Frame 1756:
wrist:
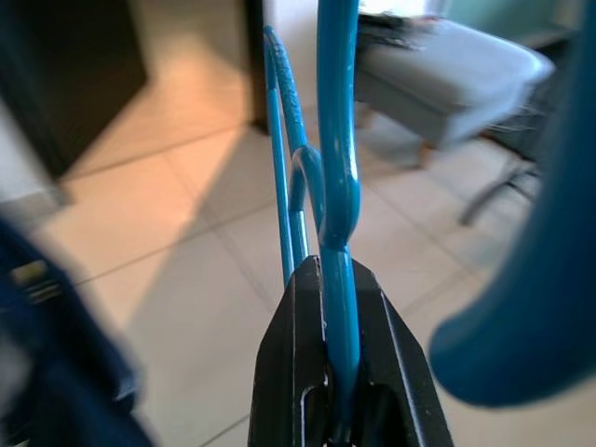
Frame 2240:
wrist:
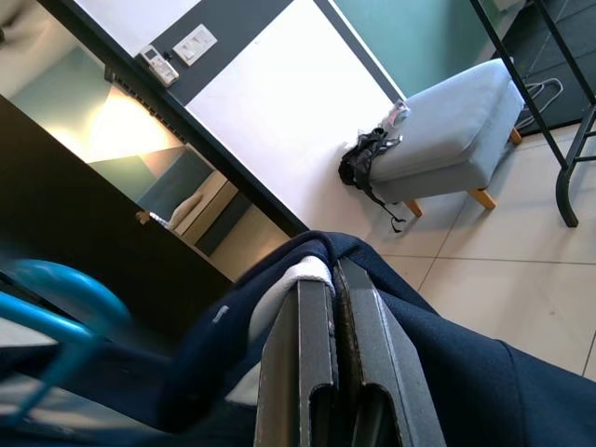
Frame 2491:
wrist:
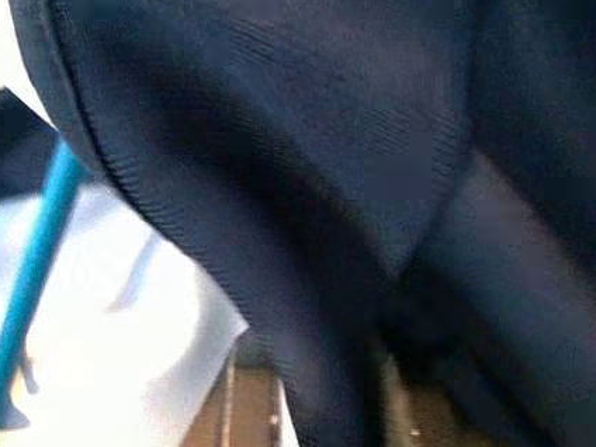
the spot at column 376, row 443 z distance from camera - 76 millimetres
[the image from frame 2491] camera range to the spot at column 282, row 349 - 74 millimetres
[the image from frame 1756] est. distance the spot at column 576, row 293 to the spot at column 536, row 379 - 21 millimetres
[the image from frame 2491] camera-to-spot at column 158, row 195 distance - 65 millimetres
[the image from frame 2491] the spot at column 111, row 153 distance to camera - 64 millimetres
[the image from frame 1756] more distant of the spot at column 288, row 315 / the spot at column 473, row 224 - the spot at column 473, row 224
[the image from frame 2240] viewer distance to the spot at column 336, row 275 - 95 millimetres
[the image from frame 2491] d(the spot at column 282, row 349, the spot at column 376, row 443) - 19 millimetres
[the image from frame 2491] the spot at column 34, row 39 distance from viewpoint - 62 millimetres
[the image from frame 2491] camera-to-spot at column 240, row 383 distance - 73 millimetres
